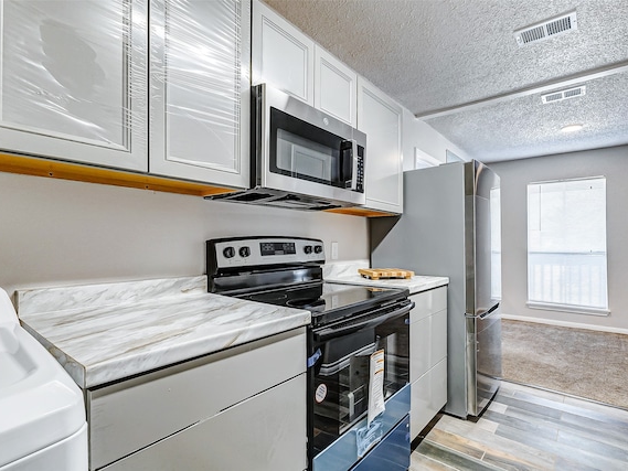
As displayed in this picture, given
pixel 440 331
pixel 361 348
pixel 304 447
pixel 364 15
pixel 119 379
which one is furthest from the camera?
pixel 440 331

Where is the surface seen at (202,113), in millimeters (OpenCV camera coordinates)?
(-410, -451, 1274)

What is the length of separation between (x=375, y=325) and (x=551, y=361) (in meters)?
2.82

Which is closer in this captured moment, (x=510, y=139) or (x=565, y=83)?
(x=565, y=83)

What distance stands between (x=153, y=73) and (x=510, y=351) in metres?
4.01

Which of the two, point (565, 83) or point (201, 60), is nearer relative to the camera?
point (201, 60)

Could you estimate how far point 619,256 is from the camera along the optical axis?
421cm

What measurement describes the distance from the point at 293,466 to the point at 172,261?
3.03 ft

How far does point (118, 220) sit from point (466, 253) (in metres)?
2.03

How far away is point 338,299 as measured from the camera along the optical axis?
1.55 metres

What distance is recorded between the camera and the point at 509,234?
500cm

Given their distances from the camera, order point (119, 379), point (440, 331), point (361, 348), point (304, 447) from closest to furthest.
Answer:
point (119, 379) < point (304, 447) < point (361, 348) < point (440, 331)

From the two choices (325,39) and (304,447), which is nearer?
(304,447)

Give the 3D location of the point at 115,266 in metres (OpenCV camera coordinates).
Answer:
(-0.76, 0.12, 1.33)

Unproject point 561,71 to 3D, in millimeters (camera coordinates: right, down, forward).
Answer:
(1719, -1144, 2362)

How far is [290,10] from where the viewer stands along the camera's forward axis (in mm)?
1778

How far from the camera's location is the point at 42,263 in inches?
45.6

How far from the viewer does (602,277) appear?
4.34 metres

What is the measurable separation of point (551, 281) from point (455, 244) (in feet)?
10.9

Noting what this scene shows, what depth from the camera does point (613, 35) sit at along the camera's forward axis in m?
1.94

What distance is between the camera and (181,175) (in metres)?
1.22

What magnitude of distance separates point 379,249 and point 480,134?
6.83ft

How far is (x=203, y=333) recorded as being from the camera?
90 cm
